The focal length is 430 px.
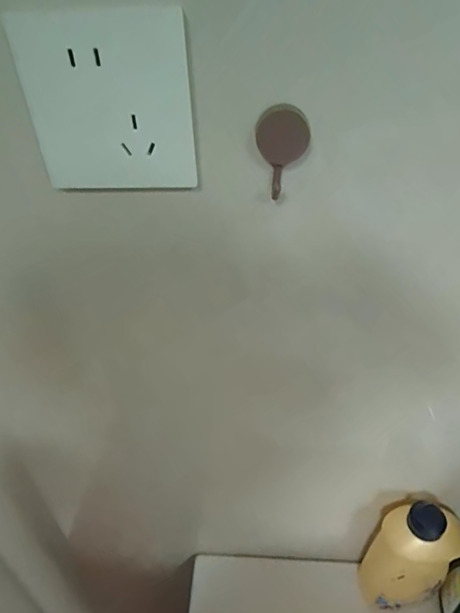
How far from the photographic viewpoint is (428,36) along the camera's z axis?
34.8 cm

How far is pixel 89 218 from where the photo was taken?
0.268m

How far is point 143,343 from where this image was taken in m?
0.368

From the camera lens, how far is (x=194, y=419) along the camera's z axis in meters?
0.448

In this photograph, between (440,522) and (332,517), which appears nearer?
(440,522)

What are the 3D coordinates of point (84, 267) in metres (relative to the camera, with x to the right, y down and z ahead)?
(-0.102, -0.027, 0.305)

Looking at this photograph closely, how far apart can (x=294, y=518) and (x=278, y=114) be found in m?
0.451

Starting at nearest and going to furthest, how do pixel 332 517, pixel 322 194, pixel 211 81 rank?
pixel 211 81 → pixel 322 194 → pixel 332 517

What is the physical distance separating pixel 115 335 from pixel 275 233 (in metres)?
0.160

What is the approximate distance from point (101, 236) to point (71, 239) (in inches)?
0.76

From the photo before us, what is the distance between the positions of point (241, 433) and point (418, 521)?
18.5 cm

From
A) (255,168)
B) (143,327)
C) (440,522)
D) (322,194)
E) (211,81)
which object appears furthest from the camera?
(440,522)

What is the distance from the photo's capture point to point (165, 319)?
0.355m

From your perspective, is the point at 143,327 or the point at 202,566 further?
the point at 202,566

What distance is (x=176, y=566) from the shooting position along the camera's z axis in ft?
1.889

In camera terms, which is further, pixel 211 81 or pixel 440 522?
pixel 440 522

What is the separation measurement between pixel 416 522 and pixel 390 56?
401mm

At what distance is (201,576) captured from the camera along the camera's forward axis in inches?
21.13

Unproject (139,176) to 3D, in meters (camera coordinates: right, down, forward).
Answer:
(-0.060, -0.086, 0.286)

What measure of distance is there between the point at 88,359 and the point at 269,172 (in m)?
0.227

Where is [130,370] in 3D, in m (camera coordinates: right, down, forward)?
(-0.089, 0.057, 0.389)

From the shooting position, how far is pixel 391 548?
16.95 inches

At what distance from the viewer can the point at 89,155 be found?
22.8 cm
